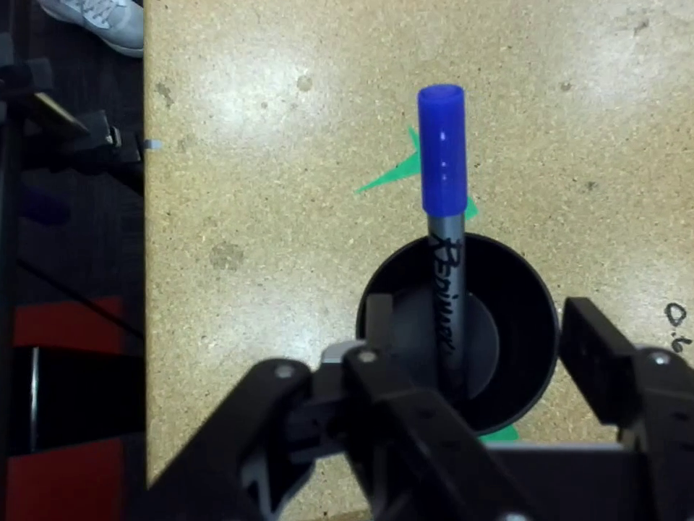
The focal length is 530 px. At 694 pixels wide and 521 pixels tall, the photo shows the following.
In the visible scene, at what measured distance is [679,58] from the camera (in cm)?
34.8

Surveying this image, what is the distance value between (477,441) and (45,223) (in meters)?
0.42

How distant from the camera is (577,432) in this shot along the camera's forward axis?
0.954ft

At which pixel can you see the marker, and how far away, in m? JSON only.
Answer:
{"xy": [447, 239], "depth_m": 0.180}

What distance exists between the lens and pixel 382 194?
329mm

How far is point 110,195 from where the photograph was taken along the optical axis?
3.685 feet

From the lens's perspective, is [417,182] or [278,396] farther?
[417,182]

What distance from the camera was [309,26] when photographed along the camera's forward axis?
0.36m

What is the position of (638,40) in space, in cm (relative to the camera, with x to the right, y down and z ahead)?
(20.0, -15.1, 35.2)

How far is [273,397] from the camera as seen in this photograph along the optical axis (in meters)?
0.11

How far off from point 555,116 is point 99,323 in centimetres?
97.1

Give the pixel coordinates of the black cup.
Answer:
(512, 325)

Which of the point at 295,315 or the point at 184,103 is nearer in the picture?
the point at 295,315

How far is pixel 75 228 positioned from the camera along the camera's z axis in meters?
1.11

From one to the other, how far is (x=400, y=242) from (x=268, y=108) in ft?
0.40

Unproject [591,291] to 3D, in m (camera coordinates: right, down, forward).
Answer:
(0.148, 0.019, 0.310)

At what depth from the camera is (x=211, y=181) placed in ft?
1.10

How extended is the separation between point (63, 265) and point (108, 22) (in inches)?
20.27

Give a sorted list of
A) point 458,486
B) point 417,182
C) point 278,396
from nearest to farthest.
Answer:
point 458,486 < point 278,396 < point 417,182
